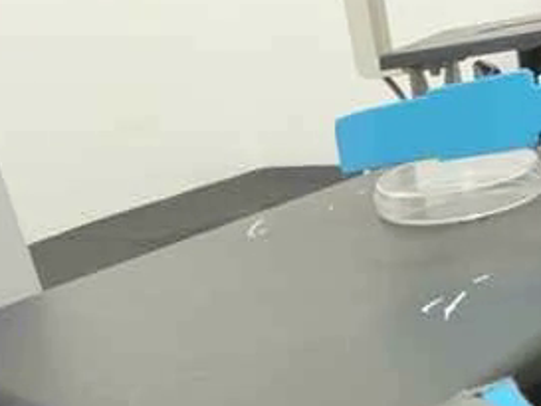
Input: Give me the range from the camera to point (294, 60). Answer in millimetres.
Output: 1099 millimetres
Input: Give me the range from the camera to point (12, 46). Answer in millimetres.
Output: 1031 millimetres
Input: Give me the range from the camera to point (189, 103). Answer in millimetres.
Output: 1165 millimetres
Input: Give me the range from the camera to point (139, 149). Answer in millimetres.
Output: 1130 millimetres
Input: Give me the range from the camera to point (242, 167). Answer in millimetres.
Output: 1214 millimetres
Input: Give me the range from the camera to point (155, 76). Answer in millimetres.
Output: 1136 millimetres
